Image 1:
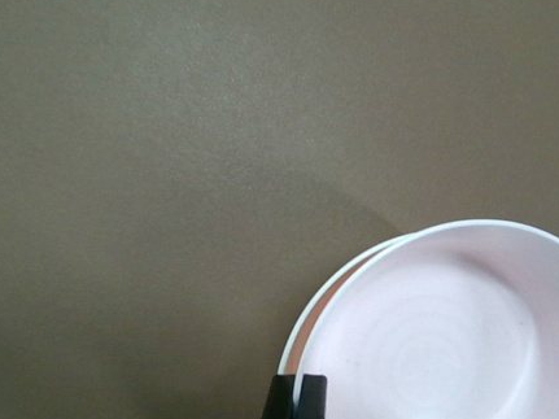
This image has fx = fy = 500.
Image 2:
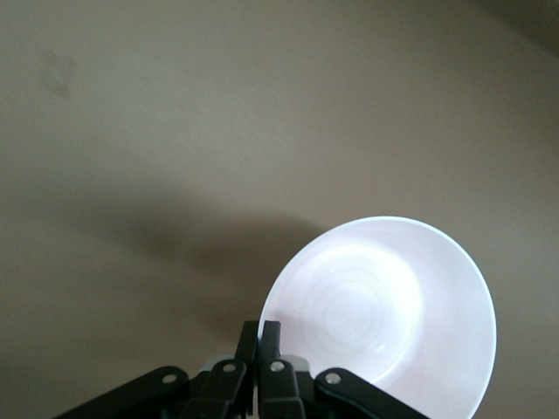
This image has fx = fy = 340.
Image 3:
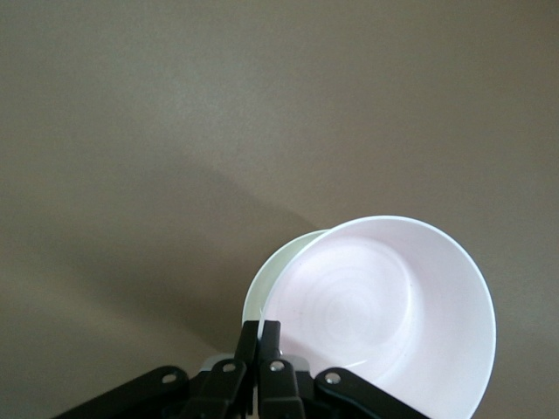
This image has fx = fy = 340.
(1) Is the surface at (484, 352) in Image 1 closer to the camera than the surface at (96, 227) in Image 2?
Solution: yep
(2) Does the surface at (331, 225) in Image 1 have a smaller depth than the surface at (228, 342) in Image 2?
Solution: yep
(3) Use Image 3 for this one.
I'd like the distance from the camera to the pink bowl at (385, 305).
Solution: approx. 19.4 cm
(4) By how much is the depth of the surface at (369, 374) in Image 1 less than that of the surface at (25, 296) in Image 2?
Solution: 6.5 cm
